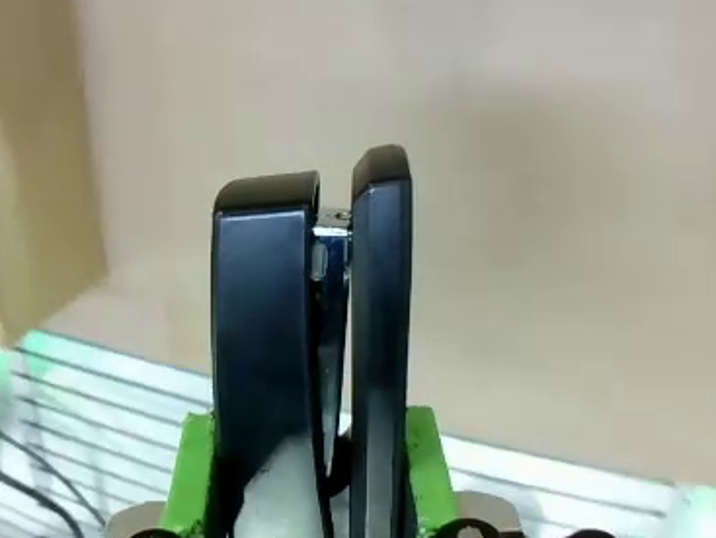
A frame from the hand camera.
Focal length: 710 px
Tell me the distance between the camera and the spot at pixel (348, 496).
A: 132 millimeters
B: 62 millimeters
A: 132 millimeters
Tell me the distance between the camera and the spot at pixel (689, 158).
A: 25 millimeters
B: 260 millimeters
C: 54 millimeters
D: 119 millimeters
B: 260 millimeters
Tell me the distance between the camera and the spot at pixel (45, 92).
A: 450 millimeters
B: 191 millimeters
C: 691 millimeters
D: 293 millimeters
D: 293 millimeters
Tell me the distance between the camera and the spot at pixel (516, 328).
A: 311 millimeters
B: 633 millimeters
A: 311 millimeters
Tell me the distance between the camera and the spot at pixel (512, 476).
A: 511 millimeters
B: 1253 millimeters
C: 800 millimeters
A: 511 millimeters
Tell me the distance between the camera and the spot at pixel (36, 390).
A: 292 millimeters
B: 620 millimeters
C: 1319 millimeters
B: 620 millimeters
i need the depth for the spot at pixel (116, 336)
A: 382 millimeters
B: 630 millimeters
A: 382 millimeters
